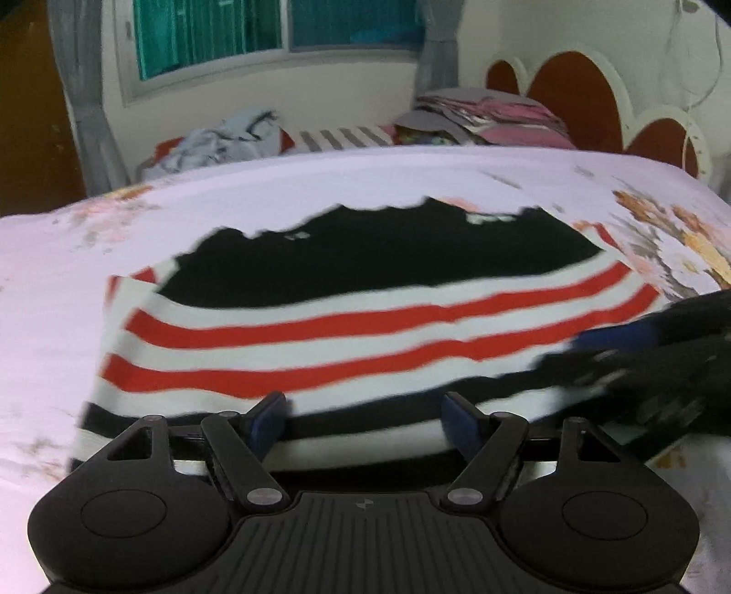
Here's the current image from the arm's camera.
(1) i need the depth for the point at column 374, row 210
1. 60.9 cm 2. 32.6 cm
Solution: 2. 32.6 cm
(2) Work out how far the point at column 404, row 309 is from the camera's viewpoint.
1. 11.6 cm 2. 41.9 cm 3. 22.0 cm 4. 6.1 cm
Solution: 3. 22.0 cm
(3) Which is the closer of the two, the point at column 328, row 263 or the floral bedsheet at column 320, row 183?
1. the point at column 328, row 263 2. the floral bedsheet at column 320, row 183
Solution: 1. the point at column 328, row 263
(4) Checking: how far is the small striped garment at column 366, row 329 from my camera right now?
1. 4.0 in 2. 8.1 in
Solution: 2. 8.1 in
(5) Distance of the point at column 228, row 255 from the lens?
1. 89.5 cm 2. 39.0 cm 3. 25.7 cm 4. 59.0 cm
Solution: 3. 25.7 cm
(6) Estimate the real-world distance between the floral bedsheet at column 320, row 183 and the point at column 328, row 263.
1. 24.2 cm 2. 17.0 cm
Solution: 2. 17.0 cm
